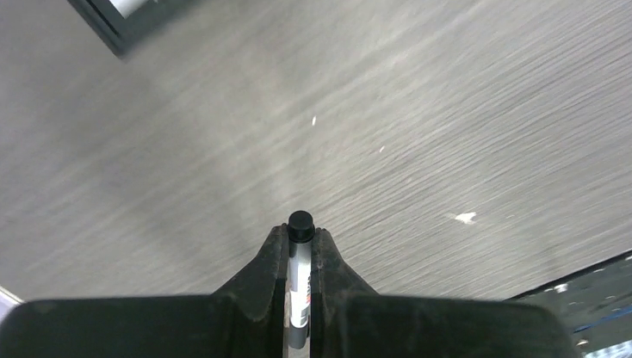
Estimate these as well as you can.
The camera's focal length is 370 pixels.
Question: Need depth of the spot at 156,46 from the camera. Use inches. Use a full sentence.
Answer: Seen from the camera, the spot at 156,46 lies at a depth of 7.5 in.

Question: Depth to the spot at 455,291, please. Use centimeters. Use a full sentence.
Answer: The camera is separated from the spot at 455,291 by 29.5 cm.

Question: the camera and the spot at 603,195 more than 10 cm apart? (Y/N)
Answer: Y.

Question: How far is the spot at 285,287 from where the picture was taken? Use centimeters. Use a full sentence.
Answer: The spot at 285,287 lies at roughly 8.7 cm from the camera.

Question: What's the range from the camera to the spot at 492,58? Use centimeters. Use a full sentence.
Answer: In camera coordinates, the spot at 492,58 has a depth of 20.5 cm.

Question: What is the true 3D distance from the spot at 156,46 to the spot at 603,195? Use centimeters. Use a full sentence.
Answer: The vector from the spot at 156,46 to the spot at 603,195 has a length of 29.5 cm.

